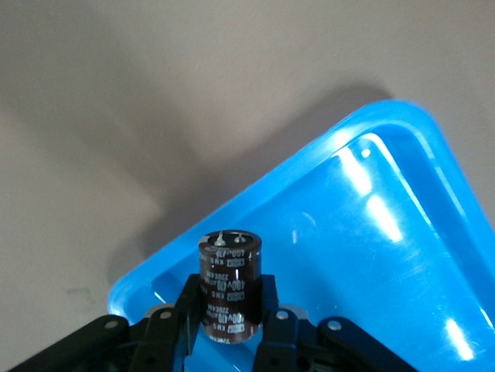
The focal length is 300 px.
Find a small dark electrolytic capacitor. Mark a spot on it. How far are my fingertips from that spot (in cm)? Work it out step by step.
Where the fingertips would meet: pixel (231, 302), depth ~ 16.4 cm
Small dark electrolytic capacitor: pixel (229, 252), depth ~ 12.6 cm
Ahead = object depth - fingertip depth = 12.6 - 16.4 = -3.8 cm
Right of the fingertips ~ 0.2 cm
Down from the fingertips ~ -3.6 cm
Straight-line distance = sqrt(ahead**2 + right**2 + down**2) = sqrt((-3.8)**2 + 0.2**2 + (-3.6)**2) = 5.2 cm
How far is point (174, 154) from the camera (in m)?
0.212
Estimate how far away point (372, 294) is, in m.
0.251
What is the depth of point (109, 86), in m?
0.195
